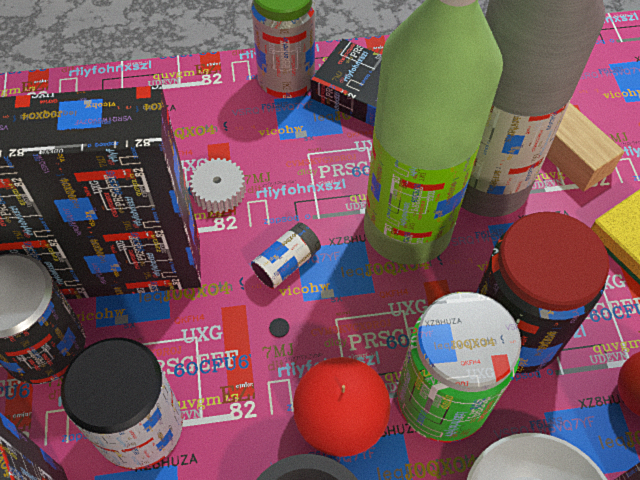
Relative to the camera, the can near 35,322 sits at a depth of 58.2cm.
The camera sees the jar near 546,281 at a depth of 56.5cm.
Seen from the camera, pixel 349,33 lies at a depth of 186.4cm.
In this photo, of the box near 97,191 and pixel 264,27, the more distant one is pixel 264,27.
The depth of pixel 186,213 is 64.6cm.
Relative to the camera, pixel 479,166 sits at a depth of 69.9cm.
